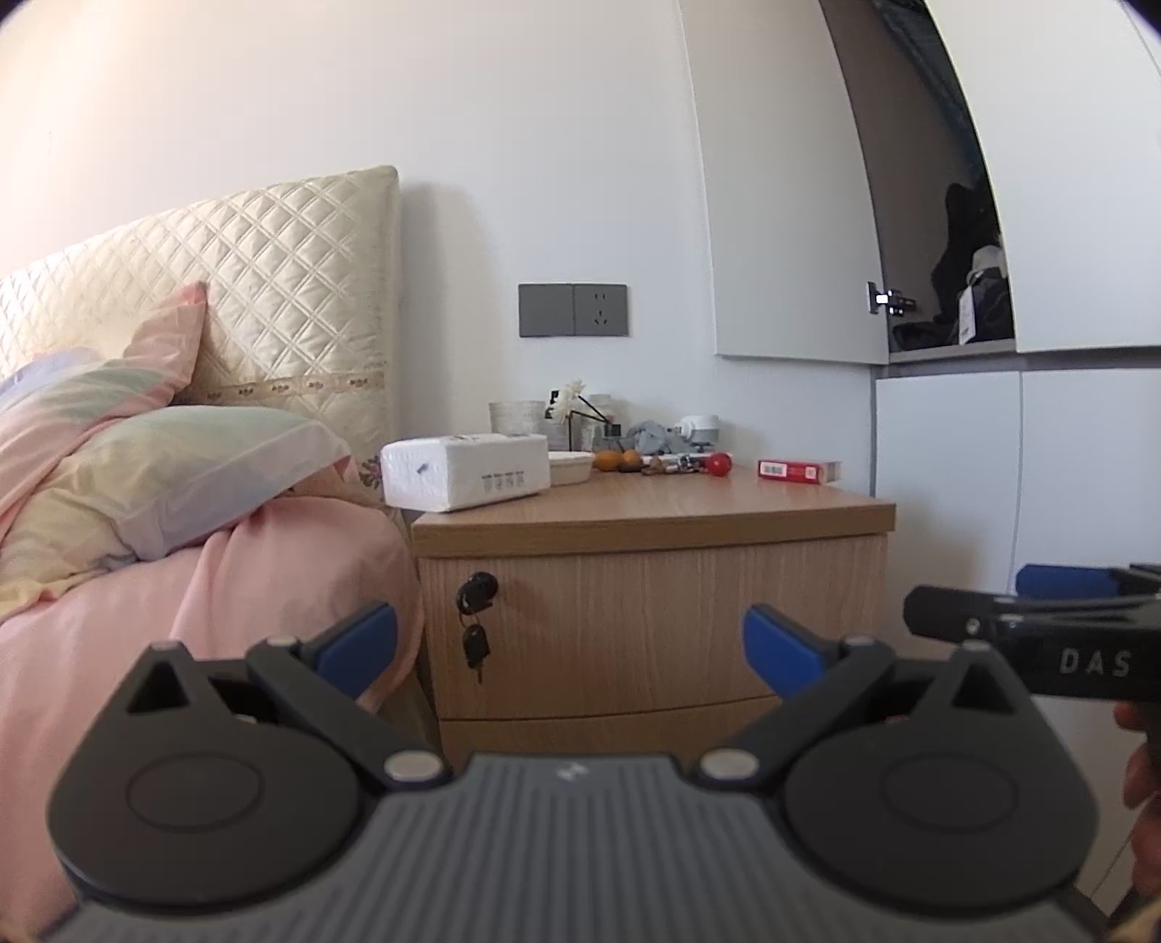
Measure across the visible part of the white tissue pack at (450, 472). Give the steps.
True span ≈ 15.8 cm
Endpoints: (383, 479), (548, 463)
Span in pixels = √((548 - 383)² + (479 - 463)²) = 166 px
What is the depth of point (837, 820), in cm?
4.5
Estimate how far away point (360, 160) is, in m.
0.751
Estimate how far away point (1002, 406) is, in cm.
56.9
